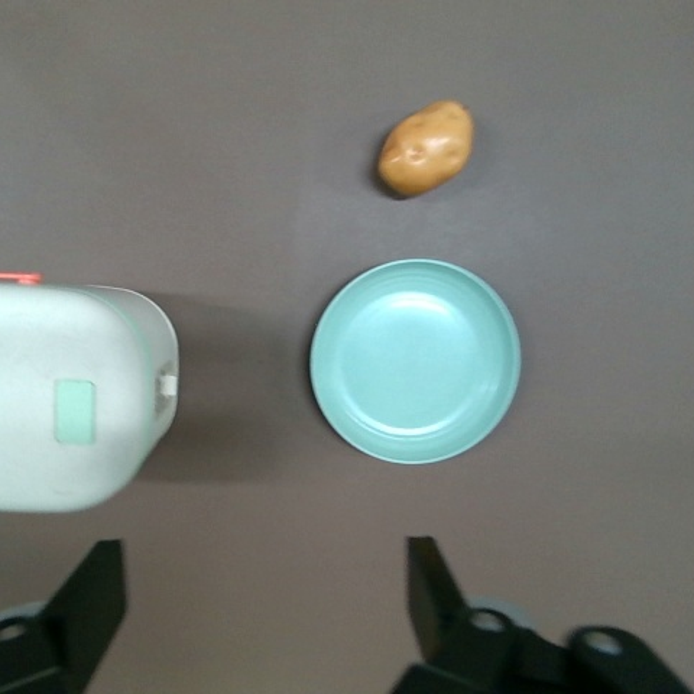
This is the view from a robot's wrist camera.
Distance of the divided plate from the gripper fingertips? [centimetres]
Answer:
No divided plate in this image
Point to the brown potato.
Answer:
x=425, y=149
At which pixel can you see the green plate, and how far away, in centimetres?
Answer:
x=414, y=360, 54.6 centimetres
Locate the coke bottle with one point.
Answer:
Not found
